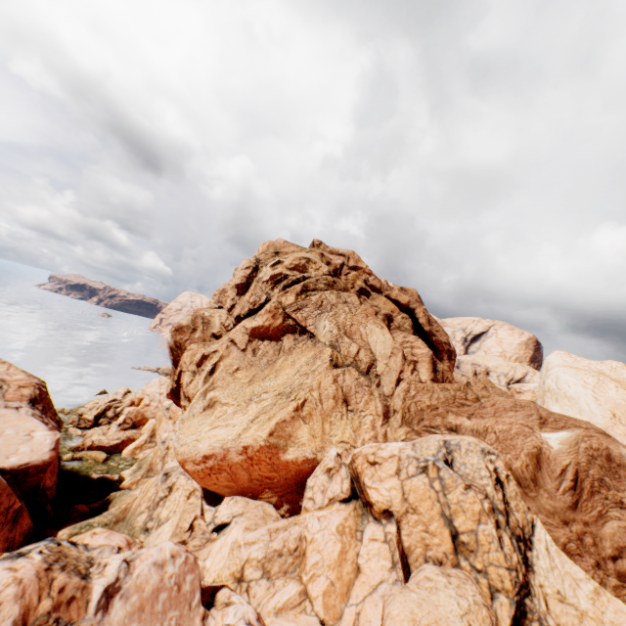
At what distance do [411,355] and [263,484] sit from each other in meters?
19.3

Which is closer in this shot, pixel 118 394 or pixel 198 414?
pixel 198 414

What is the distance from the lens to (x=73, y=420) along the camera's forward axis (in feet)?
172

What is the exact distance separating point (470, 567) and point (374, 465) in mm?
6995

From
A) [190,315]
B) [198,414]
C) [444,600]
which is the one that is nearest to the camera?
[444,600]

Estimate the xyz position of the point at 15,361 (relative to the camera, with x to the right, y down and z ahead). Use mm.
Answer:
(-72854, 11843, 76562)

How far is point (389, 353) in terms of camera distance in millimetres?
31641

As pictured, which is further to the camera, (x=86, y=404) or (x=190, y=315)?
(x=86, y=404)

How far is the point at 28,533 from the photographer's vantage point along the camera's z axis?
24.1 m

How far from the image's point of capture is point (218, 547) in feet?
65.7

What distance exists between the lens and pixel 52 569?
1127 centimetres

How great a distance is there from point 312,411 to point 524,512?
49.3 feet

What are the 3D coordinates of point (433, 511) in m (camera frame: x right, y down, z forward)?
(7.08, 11.61, 18.34)

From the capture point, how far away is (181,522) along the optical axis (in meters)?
22.3

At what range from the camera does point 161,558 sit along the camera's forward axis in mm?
13922

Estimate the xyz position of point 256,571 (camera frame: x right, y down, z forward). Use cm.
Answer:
(-302, 1388, 1680)

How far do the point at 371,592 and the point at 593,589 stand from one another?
12505 millimetres

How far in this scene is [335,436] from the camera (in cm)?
2498

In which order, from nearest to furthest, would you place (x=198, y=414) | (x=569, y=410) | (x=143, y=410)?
(x=198, y=414) < (x=569, y=410) < (x=143, y=410)

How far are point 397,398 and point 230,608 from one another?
20371mm

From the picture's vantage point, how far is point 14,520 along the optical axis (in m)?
22.2

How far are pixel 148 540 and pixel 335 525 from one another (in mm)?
14690

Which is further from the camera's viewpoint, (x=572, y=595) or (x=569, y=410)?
(x=569, y=410)
